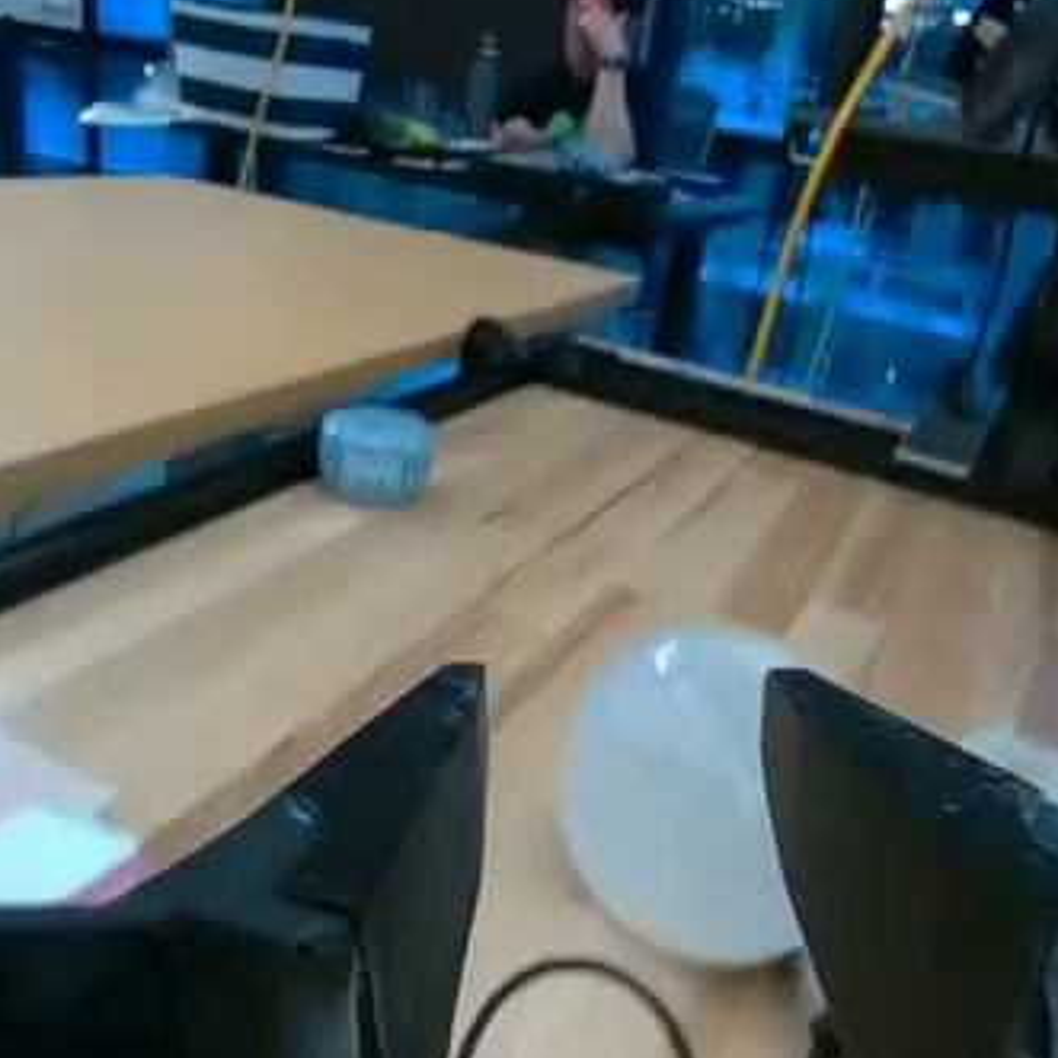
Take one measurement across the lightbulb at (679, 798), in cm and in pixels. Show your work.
True span ≈ 10.1 cm
Edges: (676, 956), (684, 627)
Span in the image = √((684 - 676)² + (956 - 627)²) = 329 px
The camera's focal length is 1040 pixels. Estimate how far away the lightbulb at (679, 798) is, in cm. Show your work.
Distance from the camera = focal length · true span / span in the image = 1040 · 10.1 / 329 = 31.9 cm
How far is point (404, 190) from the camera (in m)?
2.515
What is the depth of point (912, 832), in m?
0.072
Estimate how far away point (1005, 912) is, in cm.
6.1
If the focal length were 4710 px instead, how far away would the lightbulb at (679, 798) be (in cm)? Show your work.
Distance from the camera = focal length · true span / span in the image = 4710 · 10.1 / 329 = 144.6 cm
